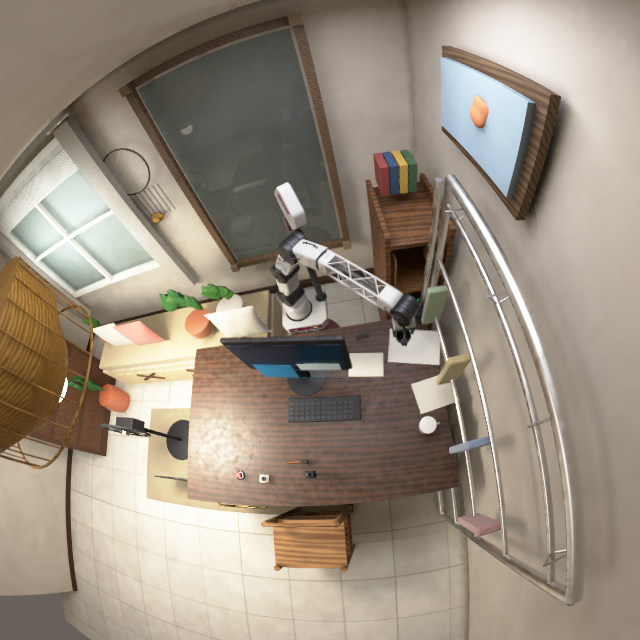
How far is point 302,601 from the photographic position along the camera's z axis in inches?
63.39

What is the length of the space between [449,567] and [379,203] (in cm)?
283.7

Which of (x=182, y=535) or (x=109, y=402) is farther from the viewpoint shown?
(x=109, y=402)

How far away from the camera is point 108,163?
1.594m

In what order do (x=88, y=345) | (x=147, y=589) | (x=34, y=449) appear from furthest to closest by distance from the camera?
(x=88, y=345) > (x=34, y=449) > (x=147, y=589)

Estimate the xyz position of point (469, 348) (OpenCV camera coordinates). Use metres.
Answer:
(0.652, 0.124, 1.129)

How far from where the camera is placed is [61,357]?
91.0 centimetres

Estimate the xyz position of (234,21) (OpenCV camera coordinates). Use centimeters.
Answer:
(-49.1, -171.6, 94.5)

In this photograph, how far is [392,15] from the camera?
951 millimetres

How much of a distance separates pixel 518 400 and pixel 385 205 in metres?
1.310

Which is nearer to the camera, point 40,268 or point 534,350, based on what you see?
point 534,350

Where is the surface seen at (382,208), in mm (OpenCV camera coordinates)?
(380, -678, 1624)

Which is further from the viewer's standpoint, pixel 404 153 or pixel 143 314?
pixel 143 314

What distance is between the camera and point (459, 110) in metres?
0.813

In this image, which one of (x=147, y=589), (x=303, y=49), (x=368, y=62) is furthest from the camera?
(x=147, y=589)

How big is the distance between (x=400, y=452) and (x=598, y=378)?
3.939ft

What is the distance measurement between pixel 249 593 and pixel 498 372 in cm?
272.9

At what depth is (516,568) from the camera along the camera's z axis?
54.6 cm

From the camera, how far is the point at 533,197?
69.2cm

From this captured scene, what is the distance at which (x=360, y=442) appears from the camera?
1577mm

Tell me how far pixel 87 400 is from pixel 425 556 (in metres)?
3.887

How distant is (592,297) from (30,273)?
77.85 inches

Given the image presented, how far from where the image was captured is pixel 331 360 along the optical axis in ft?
4.910
